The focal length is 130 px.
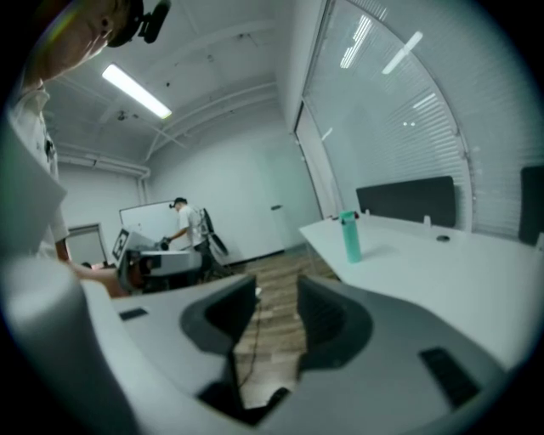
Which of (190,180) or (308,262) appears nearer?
(308,262)

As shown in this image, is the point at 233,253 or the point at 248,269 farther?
the point at 233,253

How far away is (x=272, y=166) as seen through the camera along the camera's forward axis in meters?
2.474

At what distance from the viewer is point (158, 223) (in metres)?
1.997

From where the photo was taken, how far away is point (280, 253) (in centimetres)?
278.7

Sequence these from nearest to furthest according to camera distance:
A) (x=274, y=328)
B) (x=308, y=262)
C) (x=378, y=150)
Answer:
1. (x=378, y=150)
2. (x=274, y=328)
3. (x=308, y=262)

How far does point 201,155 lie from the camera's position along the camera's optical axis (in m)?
2.720

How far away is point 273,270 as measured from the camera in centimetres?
216.3

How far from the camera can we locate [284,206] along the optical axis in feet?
8.250

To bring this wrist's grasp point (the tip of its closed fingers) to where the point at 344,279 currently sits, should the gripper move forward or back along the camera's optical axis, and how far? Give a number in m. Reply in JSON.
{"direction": "forward", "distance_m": 0.314}

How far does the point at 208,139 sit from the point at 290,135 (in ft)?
6.506

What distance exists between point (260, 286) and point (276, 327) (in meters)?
0.813

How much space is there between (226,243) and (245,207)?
3.100 ft

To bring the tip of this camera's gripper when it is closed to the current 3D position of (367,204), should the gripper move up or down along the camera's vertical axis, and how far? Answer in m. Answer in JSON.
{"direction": "up", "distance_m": 0.139}

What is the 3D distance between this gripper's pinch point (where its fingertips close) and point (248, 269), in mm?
2649

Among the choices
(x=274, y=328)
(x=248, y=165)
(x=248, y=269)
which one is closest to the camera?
(x=274, y=328)

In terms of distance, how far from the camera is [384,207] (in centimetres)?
77.2

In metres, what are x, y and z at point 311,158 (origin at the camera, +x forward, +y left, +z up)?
(2.626, -0.829, 1.233)

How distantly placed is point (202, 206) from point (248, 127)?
2.147 m

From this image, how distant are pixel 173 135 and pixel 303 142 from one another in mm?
2998

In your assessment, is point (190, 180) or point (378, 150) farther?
point (190, 180)

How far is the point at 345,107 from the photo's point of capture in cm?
80.1

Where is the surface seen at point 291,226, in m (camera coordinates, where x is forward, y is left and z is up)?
(2.533, -0.363, -0.244)

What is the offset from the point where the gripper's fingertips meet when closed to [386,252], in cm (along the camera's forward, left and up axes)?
(34.2, -50.8, -11.9)

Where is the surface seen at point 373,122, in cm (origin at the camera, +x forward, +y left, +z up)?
(62.4, -67.7, 62.3)

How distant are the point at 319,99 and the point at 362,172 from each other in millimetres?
950

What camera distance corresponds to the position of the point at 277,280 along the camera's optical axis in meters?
1.822
